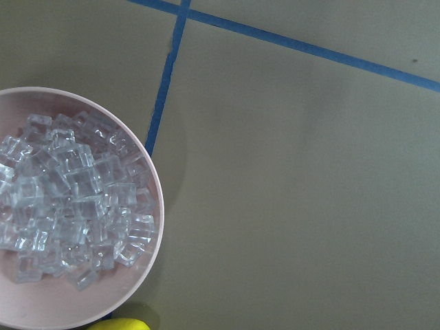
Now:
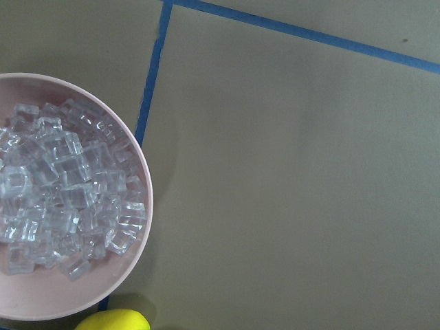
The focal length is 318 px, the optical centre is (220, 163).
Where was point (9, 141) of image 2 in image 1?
[22, 152]
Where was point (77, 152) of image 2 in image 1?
[89, 165]
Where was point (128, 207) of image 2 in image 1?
[137, 219]
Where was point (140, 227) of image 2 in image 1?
[149, 239]
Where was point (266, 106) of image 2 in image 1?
[275, 121]
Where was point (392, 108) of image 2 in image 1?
[400, 127]
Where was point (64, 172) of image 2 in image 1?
[76, 183]
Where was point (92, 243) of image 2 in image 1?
[101, 254]
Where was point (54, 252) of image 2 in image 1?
[63, 262]
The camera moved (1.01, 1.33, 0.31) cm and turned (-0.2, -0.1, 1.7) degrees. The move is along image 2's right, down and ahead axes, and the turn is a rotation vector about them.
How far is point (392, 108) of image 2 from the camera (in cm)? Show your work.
In image 1: (400, 127)
Lens distortion: small
Without the rotation = (400, 127) rotated by (0.2, 0.1, -1.7) degrees = (400, 120)
Shift in y = 120 - 108 = 12 px
Pixels from centre = 120 - 163 = -43 px
Depth = (focal length · move down - pixels from centre · move ahead) / shift = (318 · 1.33 - (-43) · 0.31) / 12 = (422.94 - (-13.33)) / 12 = 436.27 / 12 = 36.4 cm
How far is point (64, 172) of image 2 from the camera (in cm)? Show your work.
In image 1: (76, 183)
Lens distortion: small
Without the rotation = (76, 183) rotated by (0.2, 0.1, -1.7) degrees = (77, 186)
Shift in y = 186 - 172 = 14 px
Pixels from centre = 186 - 163 = 23 px
Depth = (focal length · move down - pixels from centre · move ahead) / shift = (318 · 1.33 - 23 · 0.31) / 14 = (422.94 - 7.13) / 14 = 415.81 / 14 = 29.7 cm
